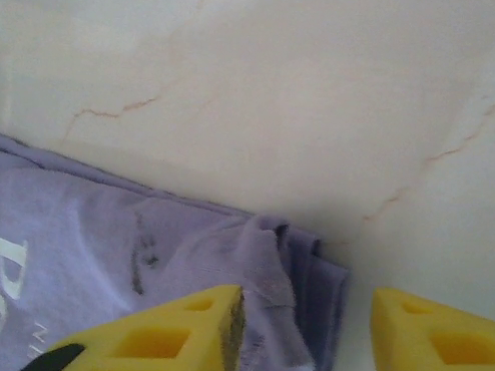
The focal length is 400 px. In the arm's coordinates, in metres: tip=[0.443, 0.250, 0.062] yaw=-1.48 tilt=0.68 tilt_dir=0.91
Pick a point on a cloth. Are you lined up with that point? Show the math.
Cloth: at (89, 248)
Going straight down, the gripper lands at: (376, 260)
Error right in the picture ~ -0.123 m
Error up in the picture ~ -0.006 m, after correcting for the viewing angle (in raw pixels, the point is above the landing spot)
Picture right, in the arm's axes = (cos(yaw), sin(yaw)) = (cos(-1.48), sin(-1.48)) = (0.091, -0.996)
Picture up, in the arm's axes = (-sin(yaw), cos(yaw)) = (0.996, 0.091)
Move = error right * picture right + error up * picture up = -0.123 * (0.091, -0.996) + (-0.006) * (0.996, 0.091) = (-0.017, 0.122) m
New position = tip + move = (0.443, 0.250) + (-0.017, 0.122) = (0.426, 0.372) m
Length of the move = sqrt((-0.017)**2 + 0.122**2) = 0.123 m
Lined up (within 0.02 m)? 0.123 >= 0.02, so no
